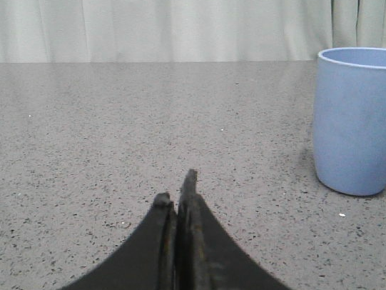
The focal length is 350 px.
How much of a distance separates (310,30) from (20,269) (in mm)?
717

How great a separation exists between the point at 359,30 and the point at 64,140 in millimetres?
655

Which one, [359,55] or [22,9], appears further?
[22,9]

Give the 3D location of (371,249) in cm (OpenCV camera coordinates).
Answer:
(11.4, 6.6, 22.9)

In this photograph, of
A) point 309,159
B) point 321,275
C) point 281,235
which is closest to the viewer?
point 321,275

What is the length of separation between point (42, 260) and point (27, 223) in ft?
0.149

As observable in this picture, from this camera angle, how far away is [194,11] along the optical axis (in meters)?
0.726

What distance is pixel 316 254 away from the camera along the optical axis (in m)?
0.225

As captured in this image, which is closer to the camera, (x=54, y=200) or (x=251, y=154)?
(x=54, y=200)

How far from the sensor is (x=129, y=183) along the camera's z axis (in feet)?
0.992

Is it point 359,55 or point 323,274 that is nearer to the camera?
point 323,274

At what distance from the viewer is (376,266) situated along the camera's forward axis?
21.5cm

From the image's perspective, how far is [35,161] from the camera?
341mm

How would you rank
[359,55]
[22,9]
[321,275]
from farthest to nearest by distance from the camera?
[22,9] > [359,55] > [321,275]

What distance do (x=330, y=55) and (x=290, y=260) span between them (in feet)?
0.544

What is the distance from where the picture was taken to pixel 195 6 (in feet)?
2.368

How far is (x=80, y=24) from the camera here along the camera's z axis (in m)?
0.724

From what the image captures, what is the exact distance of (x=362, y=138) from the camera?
0.256 meters

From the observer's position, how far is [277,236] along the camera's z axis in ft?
0.788

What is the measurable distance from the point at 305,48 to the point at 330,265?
2.083 ft

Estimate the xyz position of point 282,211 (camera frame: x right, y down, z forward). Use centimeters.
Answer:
(6.7, 5.0, 26.6)

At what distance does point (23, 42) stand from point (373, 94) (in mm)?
720

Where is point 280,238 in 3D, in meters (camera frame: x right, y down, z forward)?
(0.058, 0.062, 0.239)
